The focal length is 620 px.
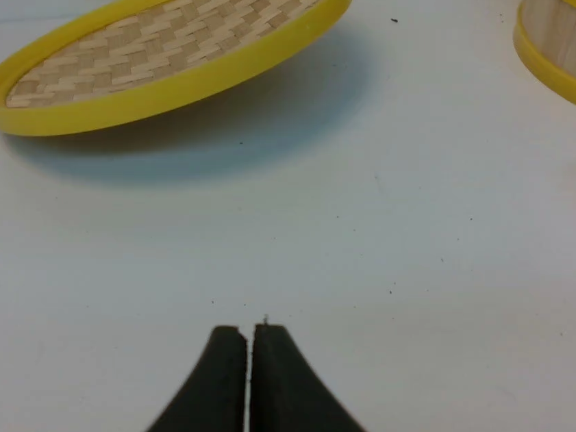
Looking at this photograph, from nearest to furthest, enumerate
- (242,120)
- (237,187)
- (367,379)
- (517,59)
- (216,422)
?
(216,422), (367,379), (237,187), (242,120), (517,59)

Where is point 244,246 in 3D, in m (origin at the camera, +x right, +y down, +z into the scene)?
(-0.022, 0.016, 0.316)

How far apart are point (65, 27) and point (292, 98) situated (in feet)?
0.677

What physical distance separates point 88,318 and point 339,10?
22.6cm

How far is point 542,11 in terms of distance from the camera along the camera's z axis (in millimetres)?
409

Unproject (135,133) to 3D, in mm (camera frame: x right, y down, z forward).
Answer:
(-98, -54, 392)

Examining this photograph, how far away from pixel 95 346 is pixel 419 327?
0.144 m

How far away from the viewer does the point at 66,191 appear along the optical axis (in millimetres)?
348

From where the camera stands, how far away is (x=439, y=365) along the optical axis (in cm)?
26.5

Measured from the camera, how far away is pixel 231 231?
0.324m

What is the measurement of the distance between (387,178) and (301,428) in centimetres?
28.7

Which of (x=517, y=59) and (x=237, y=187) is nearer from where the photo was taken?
(x=237, y=187)

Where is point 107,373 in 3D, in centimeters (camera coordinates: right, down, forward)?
(-7.7, 6.7, 25.9)

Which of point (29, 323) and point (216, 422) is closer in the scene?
point (216, 422)

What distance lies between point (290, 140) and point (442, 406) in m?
0.190

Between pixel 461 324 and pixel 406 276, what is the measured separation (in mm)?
35

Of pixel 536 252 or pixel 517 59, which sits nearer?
pixel 536 252

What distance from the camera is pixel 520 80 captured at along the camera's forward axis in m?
0.439

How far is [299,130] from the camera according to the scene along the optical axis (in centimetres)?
39.4

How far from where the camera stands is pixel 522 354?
0.270 m

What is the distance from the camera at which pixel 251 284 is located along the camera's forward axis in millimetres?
297

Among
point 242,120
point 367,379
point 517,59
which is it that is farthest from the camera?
point 517,59

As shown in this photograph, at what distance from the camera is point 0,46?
1.617 ft
